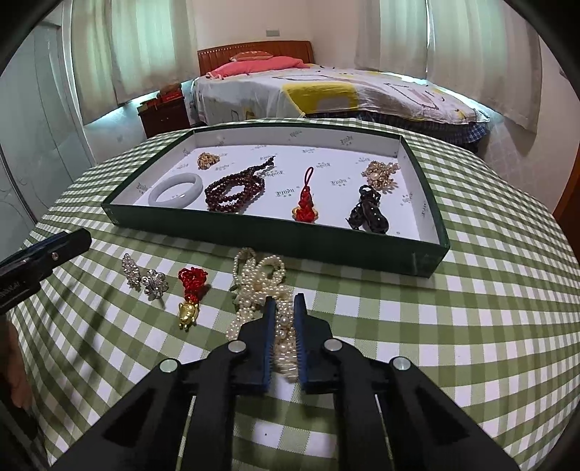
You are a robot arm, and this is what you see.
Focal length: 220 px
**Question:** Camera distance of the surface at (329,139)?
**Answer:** Approximately 27.8cm.

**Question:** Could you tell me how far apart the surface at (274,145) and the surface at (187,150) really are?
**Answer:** Approximately 14.7cm.

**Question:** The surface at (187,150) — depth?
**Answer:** Approximately 31.6cm.

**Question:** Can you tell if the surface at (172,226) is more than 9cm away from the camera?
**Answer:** Yes.

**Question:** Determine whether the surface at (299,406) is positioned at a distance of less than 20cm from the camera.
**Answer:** Yes.

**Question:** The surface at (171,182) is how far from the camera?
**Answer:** Approximately 24.8cm.

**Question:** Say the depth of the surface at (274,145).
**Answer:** Approximately 30.0cm.

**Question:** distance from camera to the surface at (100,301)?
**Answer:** Approximately 14.3cm.

